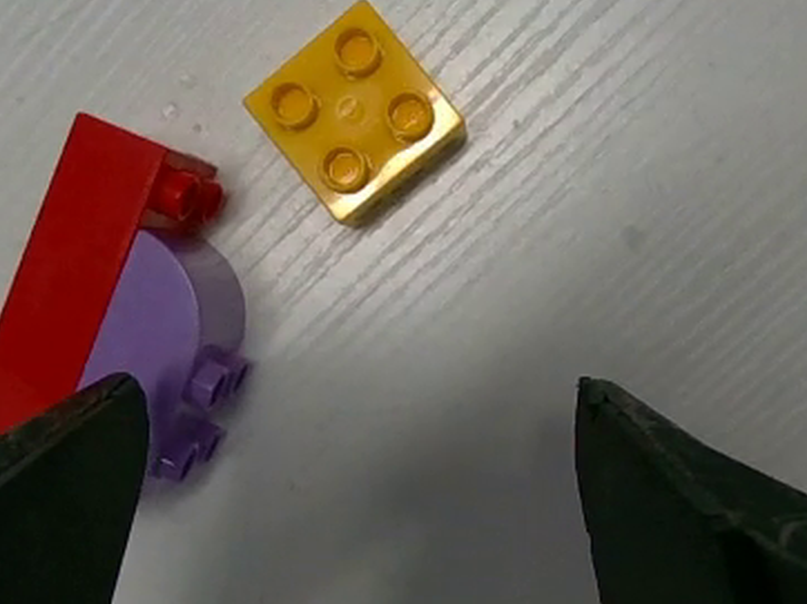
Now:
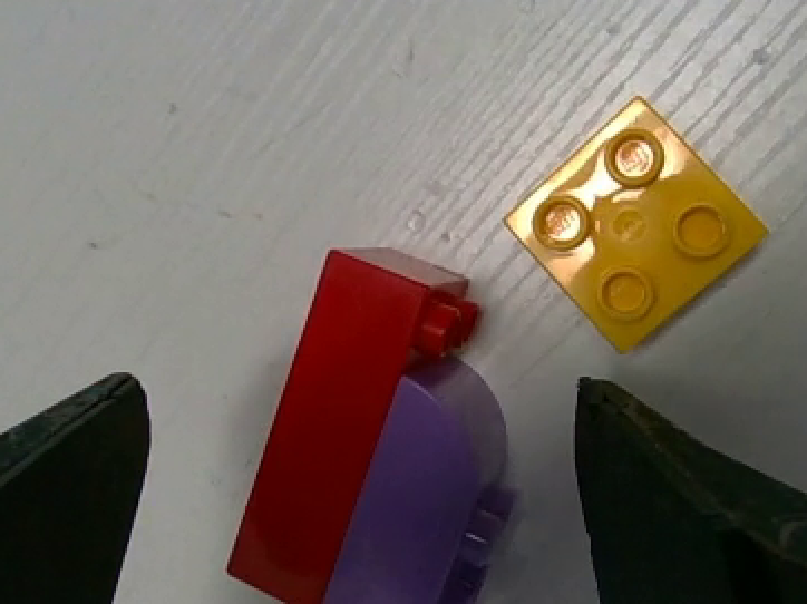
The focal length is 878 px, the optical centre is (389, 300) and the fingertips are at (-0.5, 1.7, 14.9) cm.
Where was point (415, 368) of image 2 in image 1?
[157, 232]
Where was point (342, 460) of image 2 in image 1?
[80, 308]
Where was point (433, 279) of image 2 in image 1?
[177, 148]
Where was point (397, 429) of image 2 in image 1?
[135, 282]
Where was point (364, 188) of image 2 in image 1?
[123, 77]
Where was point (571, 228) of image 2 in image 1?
[302, 111]
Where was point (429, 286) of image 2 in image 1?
[168, 149]
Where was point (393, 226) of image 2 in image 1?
[149, 114]
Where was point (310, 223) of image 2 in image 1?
[69, 108]
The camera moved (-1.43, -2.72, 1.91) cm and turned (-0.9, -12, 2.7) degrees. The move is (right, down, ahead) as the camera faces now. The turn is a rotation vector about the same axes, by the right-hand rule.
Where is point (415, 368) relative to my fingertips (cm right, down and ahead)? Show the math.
Same point in image 1: (157, 232)
Lens distortion: small
Corrected for the turn = (157, 232) rotated by (0.9, 12, -2.7) degrees = (343, 227)
Disparity in y = 227 - 368 = -141 px
Pixels from centre = 227 - 300 = -73 px
Depth = (focal length × move down - pixels from centre × move ahead) / disparity = (878 × (-2.72) - (-73) × 1.91) / (-141) = (-2388.16 - (-139.43)) / (-141) = -2248.73 / (-141) = 15.9 cm
Right of the camera = (x - centre x) × depth / focal length = (415 - 389) × 15.9 / 878 = 0.5 cm
Down from the camera = (y - centre y) × depth / focal length = (368 - 300) × 15.9 / 878 = 1.2 cm
Offset = (right, down, depth) - fingertips = (0.5, 1.2, 15.9) - (-0.5, 1.7, 14.9) = (1.0, -0.5, 1.0) cm
Would closing now pinch that exact spot? maybe
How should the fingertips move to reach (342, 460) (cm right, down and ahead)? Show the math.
Same point in image 1: (80, 308)
Lens distortion: small
Corrected for the turn = (80, 308) rotated by (0.9, 12, -2.7) degrees = (275, 304)
Disparity in y = 304 - 460 = -156 px
Pixels from centre = 304 - 300 = 4 px
Depth = (focal length × move down - pixels from centre × move ahead) / disparity = (878 × (-2.72) - 4 × 1.91) / (-156) = (-2388.16 - 7.64) / (-156) = -2395.8 / (-156) = 15.4 cm
Right of the camera = (x - centre x) × depth / focal length = (342 - 389) × 15.4 / 878 = -0.8 cm
Down from the camera = (y - centre y) × depth / focal length = (460 - 300) × 15.4 / 878 = 2.8 cm
Offset = (right, down, depth) - fingertips = (-0.8, 2.8, 15.4) - (-0.5, 1.7, 14.9) = (-0.3, 1.1, 0.5) cm
Would closing now pinch that exact spot? maybe
